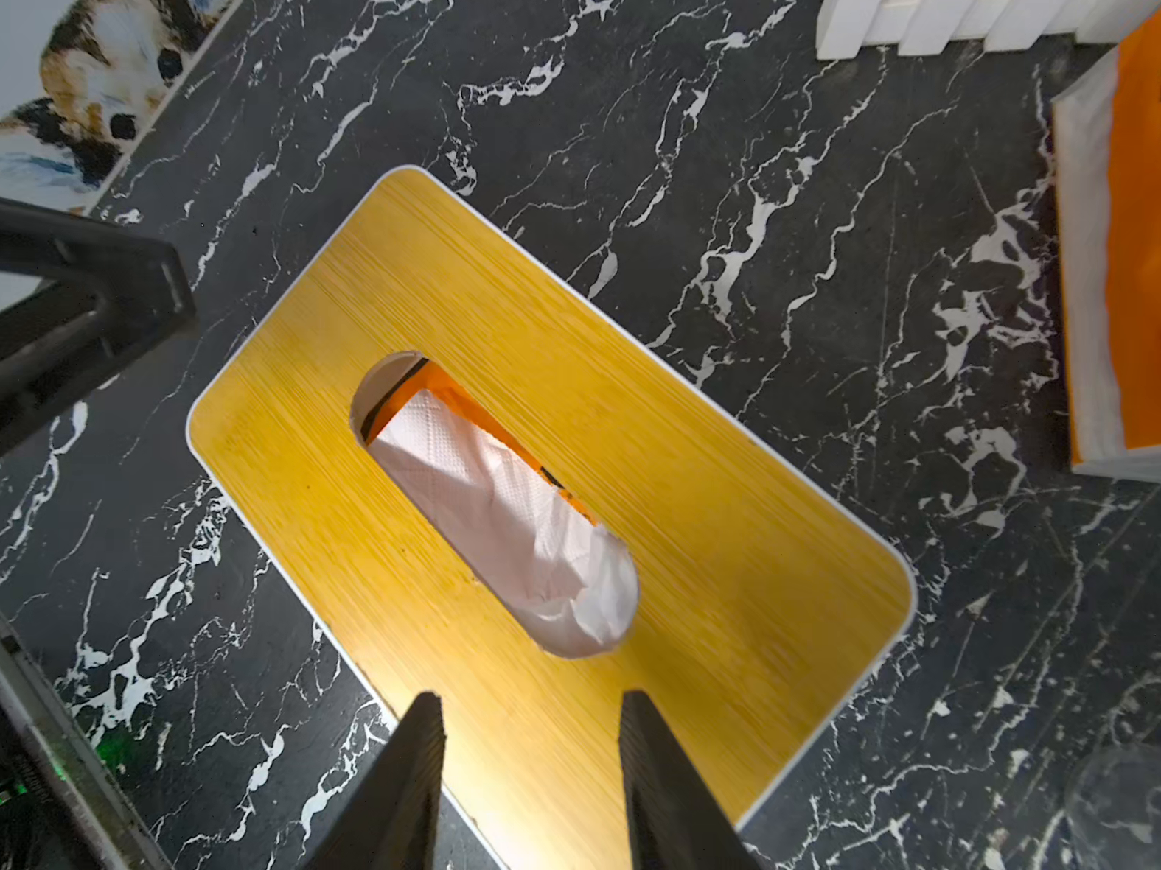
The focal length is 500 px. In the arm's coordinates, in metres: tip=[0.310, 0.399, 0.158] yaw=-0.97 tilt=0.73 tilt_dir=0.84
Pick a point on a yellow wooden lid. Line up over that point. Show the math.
Yellow wooden lid: pixel (727, 506)
Going straight down, the gripper lands at: (570, 670)
Offset right in the picture ≈ 0.045 m
Offset up in the picture ≈ 0.042 m
Picture right, in the arm's axes = (cos(yaw), sin(yaw)) = (cos(-0.97), sin(-0.97)) = (0.565, -0.825)
Picture up, in the arm's axes = (-sin(yaw), cos(yaw)) = (0.825, 0.565)
Move = offset right × picture right + offset up × picture up = 0.045 × (0.565, -0.825) + 0.042 × (0.825, 0.565) = (0.060, -0.013) m
New position = tip + move = (0.310, 0.399) + (0.060, -0.013) = (0.370, 0.386) m
Distance to move = √(0.060² + (-0.013)²) = 0.061 m
Lined up already (within 0.02 m)? 0.061 ≥ 0.02, so no
